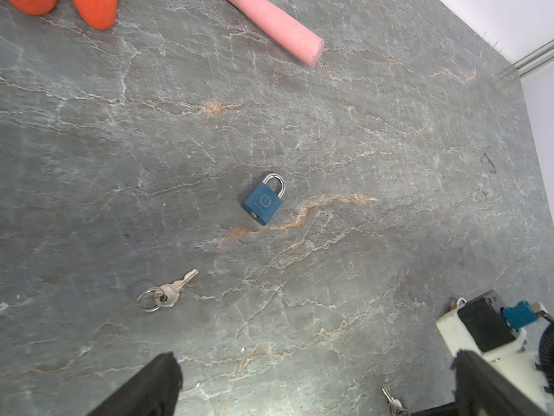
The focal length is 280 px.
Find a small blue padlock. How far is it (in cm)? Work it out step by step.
Pixel: (263, 202)
Edges: (255, 188), (279, 206)
Size in the image = √((279 − 255)² + (206 − 188)²) = 30 px
True size ≈ 2.4 cm
Depth = focal length × true size / size in the image = 280 × 2.4 / 30 = 22.4 cm
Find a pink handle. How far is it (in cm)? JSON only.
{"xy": [282, 27], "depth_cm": 25.6}
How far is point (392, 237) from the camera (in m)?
0.310
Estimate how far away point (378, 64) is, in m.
0.370
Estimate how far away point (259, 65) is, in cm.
26.6
